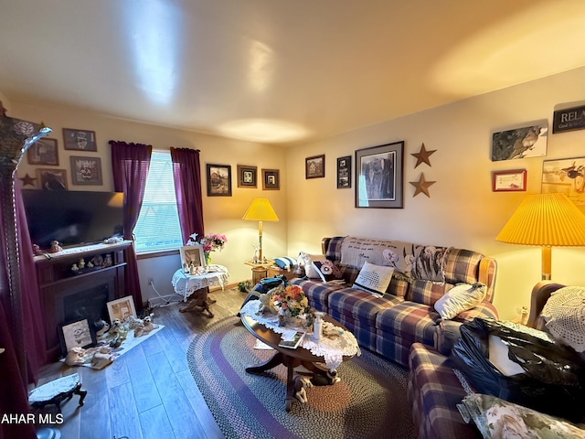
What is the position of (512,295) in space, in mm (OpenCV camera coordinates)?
(2079, 722, 2354)

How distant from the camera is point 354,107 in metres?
2.77

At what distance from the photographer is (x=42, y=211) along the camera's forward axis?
7.88ft

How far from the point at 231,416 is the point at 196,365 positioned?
0.71 metres

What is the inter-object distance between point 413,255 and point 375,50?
2.07 m

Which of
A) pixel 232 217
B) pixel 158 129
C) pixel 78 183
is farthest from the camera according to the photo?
pixel 232 217

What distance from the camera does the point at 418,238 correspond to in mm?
3006

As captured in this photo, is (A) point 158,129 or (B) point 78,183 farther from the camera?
(A) point 158,129

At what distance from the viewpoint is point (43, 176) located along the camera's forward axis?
2648 millimetres

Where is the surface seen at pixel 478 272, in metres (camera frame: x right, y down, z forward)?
(1.75, 0.49, 2.34)

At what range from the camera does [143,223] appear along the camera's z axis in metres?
3.39

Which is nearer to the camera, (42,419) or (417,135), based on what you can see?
(42,419)

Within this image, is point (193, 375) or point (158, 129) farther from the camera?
point (158, 129)

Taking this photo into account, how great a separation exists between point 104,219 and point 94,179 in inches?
20.1

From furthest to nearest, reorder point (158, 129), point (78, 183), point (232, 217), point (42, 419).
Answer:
point (232, 217) → point (158, 129) → point (78, 183) → point (42, 419)

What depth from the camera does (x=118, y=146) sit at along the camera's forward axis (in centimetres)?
303

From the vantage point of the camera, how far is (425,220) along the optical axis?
2.93 m

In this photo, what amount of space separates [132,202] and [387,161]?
10.8 feet

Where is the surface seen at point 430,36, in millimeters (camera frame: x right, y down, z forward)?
(845, -1126, 1528)

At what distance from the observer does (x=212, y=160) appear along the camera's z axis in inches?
153

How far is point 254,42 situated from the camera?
1.59 m

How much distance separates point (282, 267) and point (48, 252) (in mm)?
2549

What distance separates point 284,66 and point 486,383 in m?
2.27
